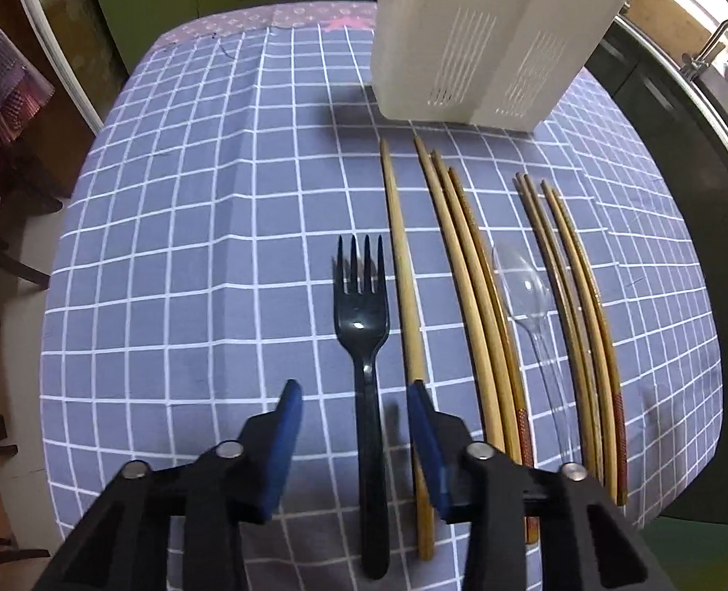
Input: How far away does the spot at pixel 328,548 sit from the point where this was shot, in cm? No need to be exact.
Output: ~12 cm
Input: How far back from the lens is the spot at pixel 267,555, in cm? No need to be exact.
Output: ~11 cm
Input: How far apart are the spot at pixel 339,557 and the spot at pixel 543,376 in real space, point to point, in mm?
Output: ~143 mm
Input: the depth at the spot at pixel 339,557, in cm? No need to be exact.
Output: ~12 cm
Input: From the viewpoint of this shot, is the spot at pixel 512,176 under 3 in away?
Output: nope
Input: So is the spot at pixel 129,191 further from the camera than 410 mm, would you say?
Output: nope
